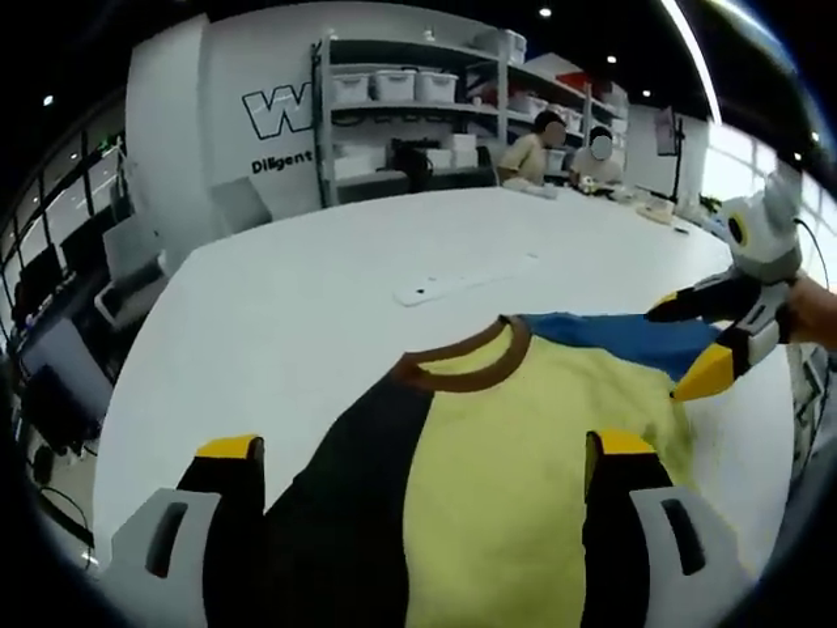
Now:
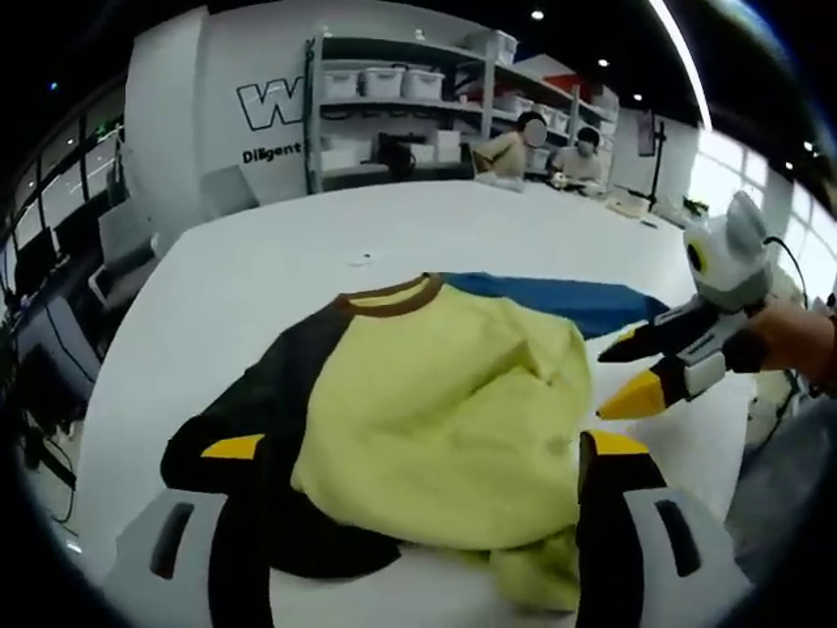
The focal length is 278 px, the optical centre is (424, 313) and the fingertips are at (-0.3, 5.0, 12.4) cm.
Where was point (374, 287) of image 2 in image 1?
[440, 332]
